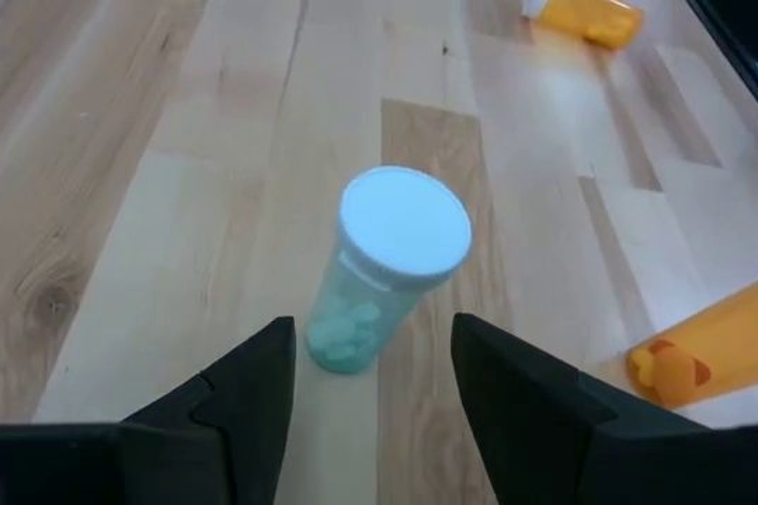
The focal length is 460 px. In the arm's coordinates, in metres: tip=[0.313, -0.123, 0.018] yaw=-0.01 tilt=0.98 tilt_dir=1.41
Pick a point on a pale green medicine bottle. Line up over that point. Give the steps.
Pale green medicine bottle: at (403, 230)
Going straight down, the gripper lands at: (373, 336)
Error right in the picture ≈ -0.004 m
Error up in the picture ≈ 0.005 m
Picture right, in the arm's axes = (cos(yaw), sin(yaw)) = (cos(-0.01), sin(-0.01)) = (1.000, -0.010)
Picture up, in the arm's axes = (-sin(yaw), cos(yaw)) = (0.010, 1.000)
Move = error right × picture right + error up × picture up = -0.004 × (1.000, -0.010) + 0.005 × (0.010, 1.000) = (-0.004, 0.005) m
New position = tip + move = (0.313, -0.123) + (-0.004, 0.005) = (0.309, -0.118) m
Distance to move = √((-0.004)² + 0.005²) = 0.006 m
Lined up to begin with (within 0.02 m)? 0.006 < 0.02, so yes
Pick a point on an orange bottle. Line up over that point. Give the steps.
Orange bottle: at (709, 357)
Going straight down, the gripper lands at: (373, 336)
Error right in the picture ≈ 0.097 m
Error up in the picture ≈ 0.002 m
Picture right, in the arm's axes = (cos(yaw), sin(yaw)) = (cos(-0.01), sin(-0.01)) = (1.000, -0.010)
Picture up, in the arm's axes = (-sin(yaw), cos(yaw)) = (0.010, 1.000)
Move = error right × picture right + error up × picture up = 0.097 × (1.000, -0.010) + 0.002 × (0.010, 1.000) = (0.097, 0.001) m
New position = tip + move = (0.313, -0.123) + (0.097, 0.001) = (0.410, -0.122) m
Distance to move = √(0.097² + 0.001²) = 0.097 m
Lined up to begin with (within 0.02 m)? 0.097 ≥ 0.02, so no
